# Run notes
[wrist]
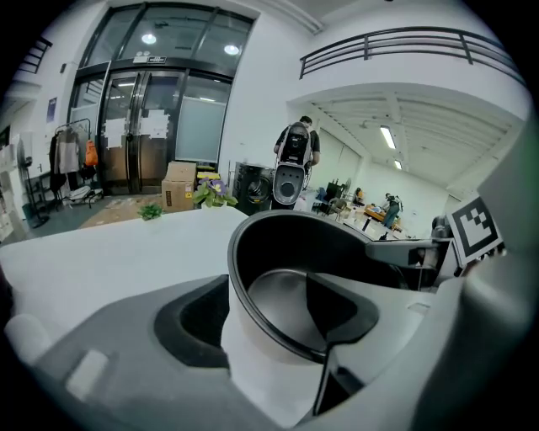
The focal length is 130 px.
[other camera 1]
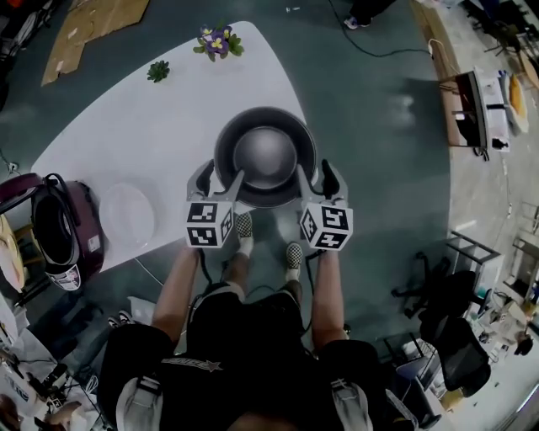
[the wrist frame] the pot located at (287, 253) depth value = 0.6 feet
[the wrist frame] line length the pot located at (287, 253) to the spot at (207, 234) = 0.9 feet
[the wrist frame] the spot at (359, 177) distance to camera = 17.3 feet
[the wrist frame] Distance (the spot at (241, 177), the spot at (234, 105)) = 4.8 feet
